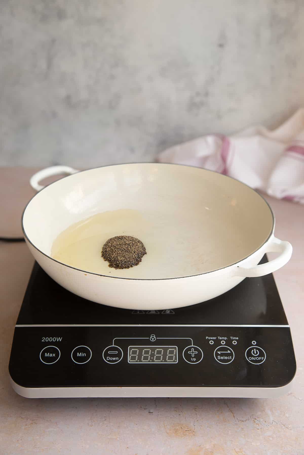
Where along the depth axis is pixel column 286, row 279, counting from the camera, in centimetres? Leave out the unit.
84.1
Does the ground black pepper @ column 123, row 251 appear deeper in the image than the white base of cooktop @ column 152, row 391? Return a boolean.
True
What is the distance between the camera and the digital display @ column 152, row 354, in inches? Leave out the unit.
25.3
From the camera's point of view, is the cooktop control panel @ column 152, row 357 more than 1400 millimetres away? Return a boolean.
False
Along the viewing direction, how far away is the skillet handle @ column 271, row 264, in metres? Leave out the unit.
0.630
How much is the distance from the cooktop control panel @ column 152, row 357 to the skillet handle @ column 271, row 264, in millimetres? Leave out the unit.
153
